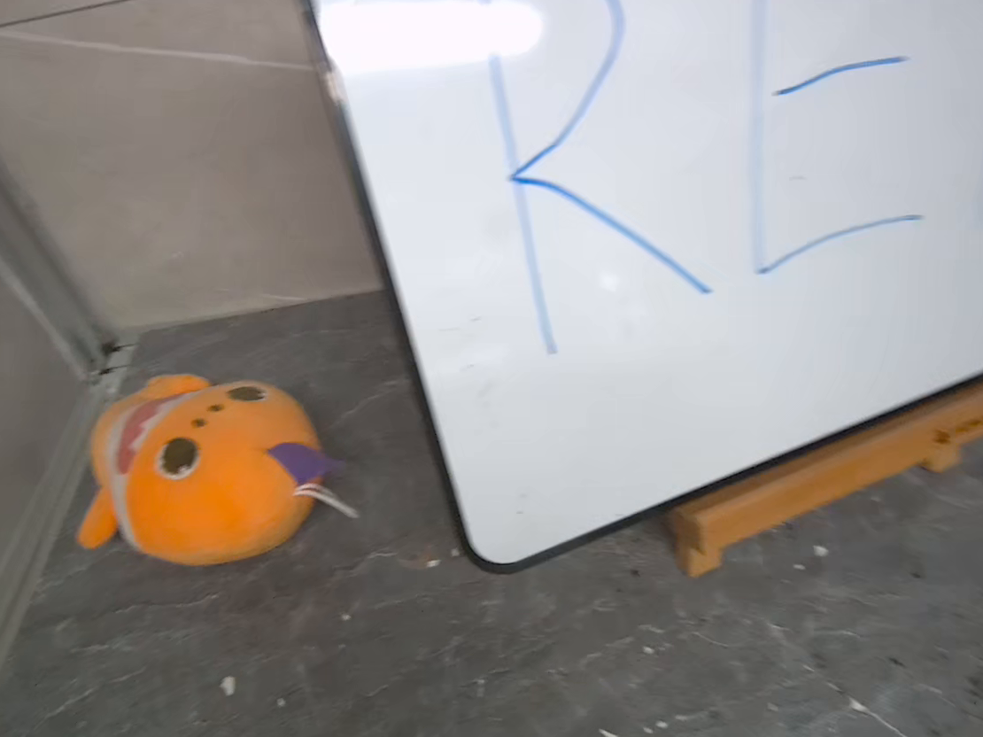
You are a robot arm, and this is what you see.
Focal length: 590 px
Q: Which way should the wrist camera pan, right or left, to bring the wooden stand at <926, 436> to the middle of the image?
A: Right.
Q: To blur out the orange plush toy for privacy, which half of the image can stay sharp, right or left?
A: Right.
